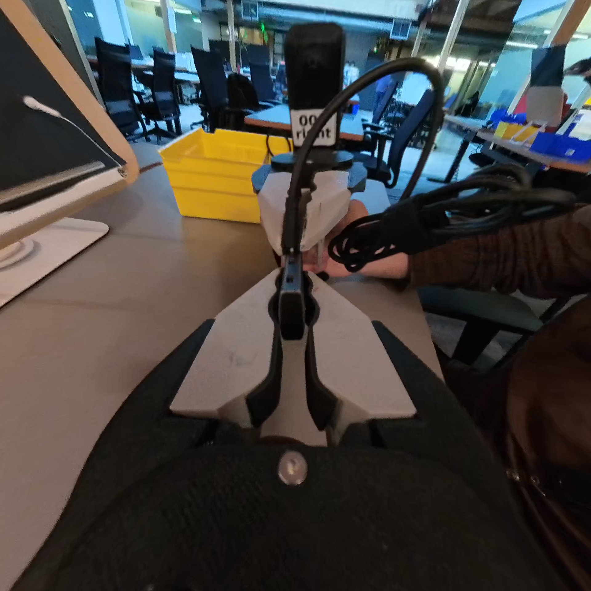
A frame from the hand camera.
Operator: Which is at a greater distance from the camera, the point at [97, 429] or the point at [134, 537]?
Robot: the point at [97, 429]
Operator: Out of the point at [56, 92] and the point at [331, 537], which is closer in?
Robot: the point at [331, 537]
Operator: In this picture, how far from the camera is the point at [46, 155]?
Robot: 25.5 cm
